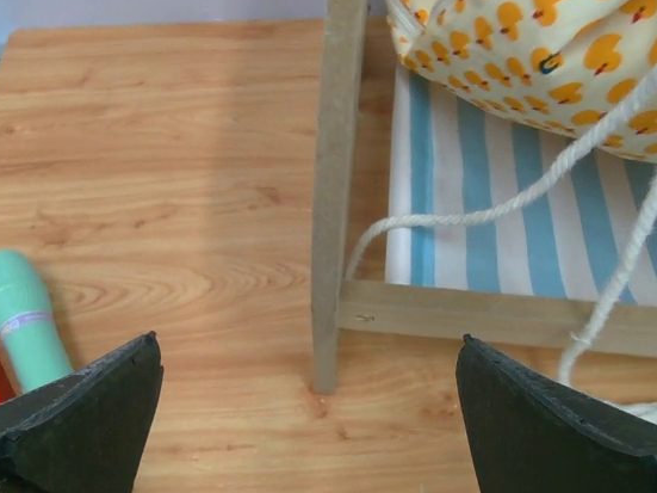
Determine the left-right offset of the teal pen from the fingertips. Give it in centimetres. Round it.
left 21
The teal pen: how far in front of the fingers, along the direction the hand points? Give it in centimetres. Round it. Leave out the unit.
14
